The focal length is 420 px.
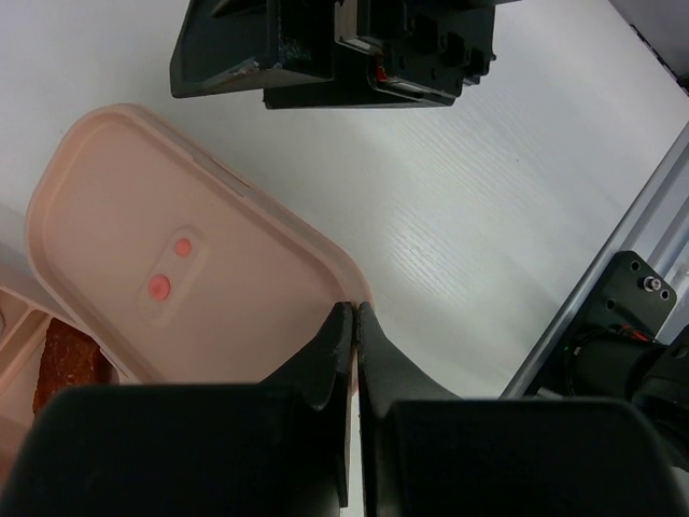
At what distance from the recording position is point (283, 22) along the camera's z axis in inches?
3.95

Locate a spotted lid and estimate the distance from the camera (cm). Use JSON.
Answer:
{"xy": [172, 269], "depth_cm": 17.8}

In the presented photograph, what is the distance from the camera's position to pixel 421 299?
311 millimetres

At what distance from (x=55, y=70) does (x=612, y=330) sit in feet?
1.408

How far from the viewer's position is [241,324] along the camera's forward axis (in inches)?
6.57

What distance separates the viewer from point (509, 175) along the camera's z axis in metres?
0.328

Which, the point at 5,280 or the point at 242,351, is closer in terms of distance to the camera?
the point at 242,351

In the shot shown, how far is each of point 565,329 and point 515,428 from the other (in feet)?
1.160

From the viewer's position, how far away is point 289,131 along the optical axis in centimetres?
28.4

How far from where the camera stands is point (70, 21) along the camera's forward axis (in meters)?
0.250

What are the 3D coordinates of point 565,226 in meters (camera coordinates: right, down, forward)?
(0.176, -0.027, 0.342)

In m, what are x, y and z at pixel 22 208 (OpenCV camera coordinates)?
(-0.195, -0.030, 0.246)

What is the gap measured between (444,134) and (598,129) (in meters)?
0.143

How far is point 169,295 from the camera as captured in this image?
17.9 centimetres

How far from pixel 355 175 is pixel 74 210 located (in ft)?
0.561

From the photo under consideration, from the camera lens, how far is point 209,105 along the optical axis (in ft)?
0.890

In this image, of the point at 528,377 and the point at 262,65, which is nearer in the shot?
the point at 262,65

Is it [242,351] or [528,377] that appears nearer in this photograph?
[242,351]
